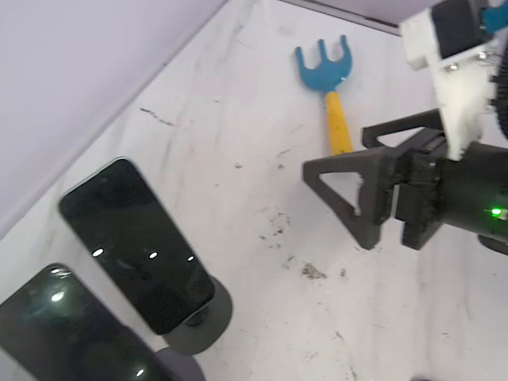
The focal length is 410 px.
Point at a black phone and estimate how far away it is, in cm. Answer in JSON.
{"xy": [115, 216], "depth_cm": 33.6}
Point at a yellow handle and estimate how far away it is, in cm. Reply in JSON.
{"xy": [335, 118], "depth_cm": 49.8}
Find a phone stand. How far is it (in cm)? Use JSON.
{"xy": [191, 338], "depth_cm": 43.1}
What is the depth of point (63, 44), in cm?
53.5
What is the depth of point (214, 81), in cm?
60.6
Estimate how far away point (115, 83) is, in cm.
61.9
